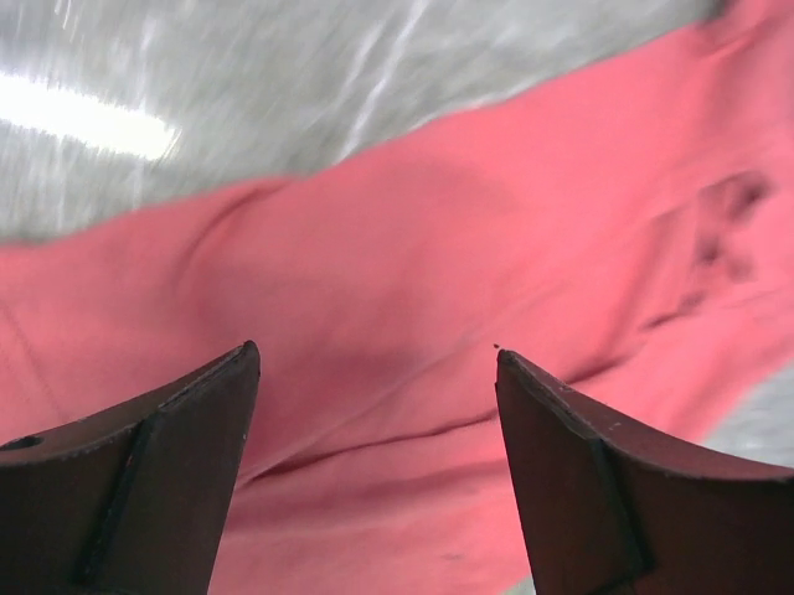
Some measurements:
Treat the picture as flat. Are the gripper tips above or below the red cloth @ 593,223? below
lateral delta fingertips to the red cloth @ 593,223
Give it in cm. right 11.6
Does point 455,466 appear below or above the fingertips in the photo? below
